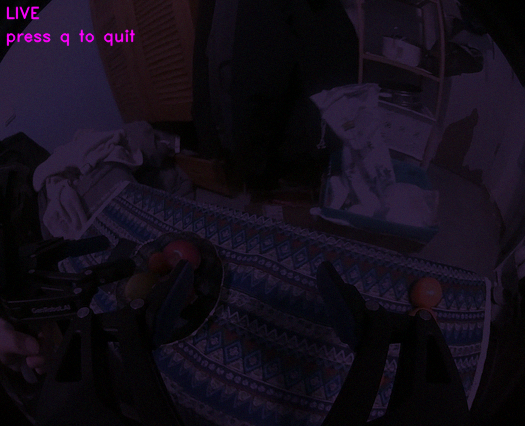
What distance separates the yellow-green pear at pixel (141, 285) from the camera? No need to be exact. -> 32 cm or so.
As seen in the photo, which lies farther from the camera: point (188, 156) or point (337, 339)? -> Point (188, 156).
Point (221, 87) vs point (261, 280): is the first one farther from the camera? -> yep
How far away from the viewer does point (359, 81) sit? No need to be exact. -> Maybe 49 cm.
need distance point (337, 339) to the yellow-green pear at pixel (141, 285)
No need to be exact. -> Around 36 cm, point to point.
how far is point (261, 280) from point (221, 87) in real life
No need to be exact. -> Best guess: 51 cm.
